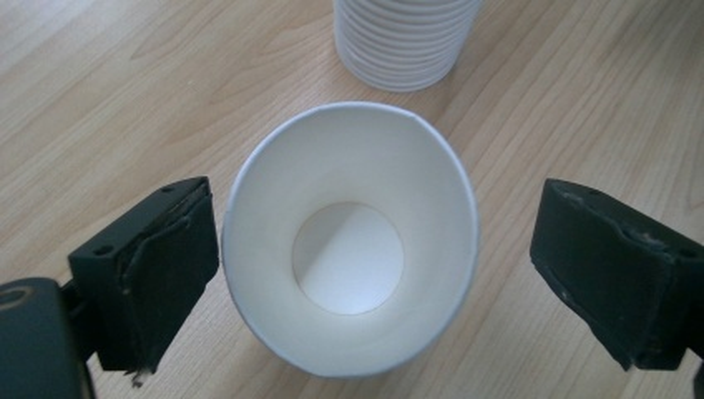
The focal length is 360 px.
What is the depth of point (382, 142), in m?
0.124
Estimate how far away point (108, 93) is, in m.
0.197
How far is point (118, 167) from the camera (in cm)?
18.5
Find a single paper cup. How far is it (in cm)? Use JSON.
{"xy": [349, 250], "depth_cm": 17.5}
